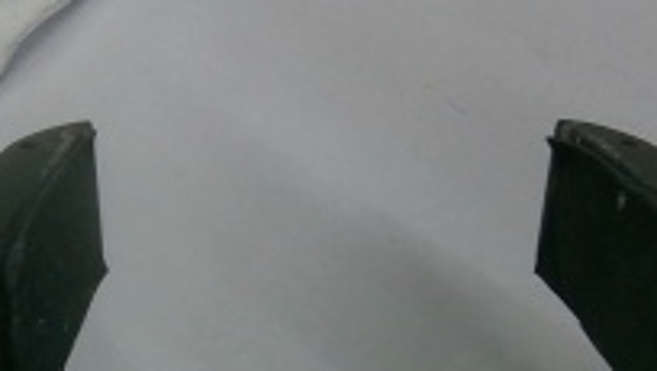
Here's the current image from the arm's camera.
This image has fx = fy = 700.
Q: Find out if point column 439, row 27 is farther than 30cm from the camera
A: No.
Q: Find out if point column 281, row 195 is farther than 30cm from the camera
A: No.
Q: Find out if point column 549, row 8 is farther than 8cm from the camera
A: Yes.
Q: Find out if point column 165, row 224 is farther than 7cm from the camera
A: Yes.
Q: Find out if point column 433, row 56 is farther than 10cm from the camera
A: Yes.
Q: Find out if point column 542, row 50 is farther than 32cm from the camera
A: No.
